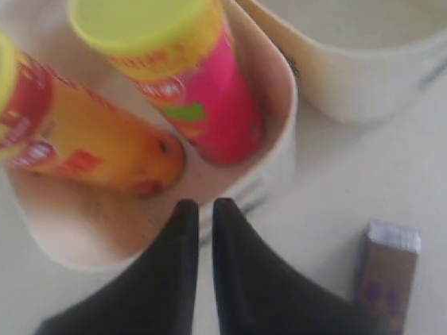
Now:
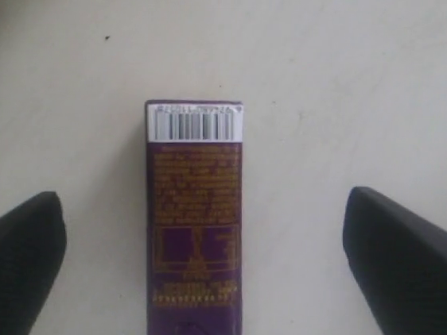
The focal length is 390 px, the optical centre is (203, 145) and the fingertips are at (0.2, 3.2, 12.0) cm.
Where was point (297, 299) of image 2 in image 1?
out of view
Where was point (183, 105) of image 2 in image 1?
[389, 226]
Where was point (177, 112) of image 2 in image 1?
[386, 228]
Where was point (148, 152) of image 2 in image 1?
[366, 242]
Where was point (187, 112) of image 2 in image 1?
[391, 229]
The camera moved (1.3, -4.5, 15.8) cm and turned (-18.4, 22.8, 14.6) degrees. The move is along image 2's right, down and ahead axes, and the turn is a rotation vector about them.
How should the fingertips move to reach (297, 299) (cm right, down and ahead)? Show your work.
Same point in image 1: out of view, so can't triangulate
Depth by eye ≈ 18.4 cm
Right of the camera = (x − centre x) × depth / focal length = (297 − 203) × 18.4 / 390 = 4.4 cm
Down from the camera = (y − centre y) × depth / focal length = (299 − 145) × 18.4 / 390 = 7.3 cm
Offset = (right, down, depth) − fingertips = (4.4, 7.3, 18.4) − (0.2, 3.2, 12.0) = (4.2, 4.1, 6.4) cm
Between the fingers? no
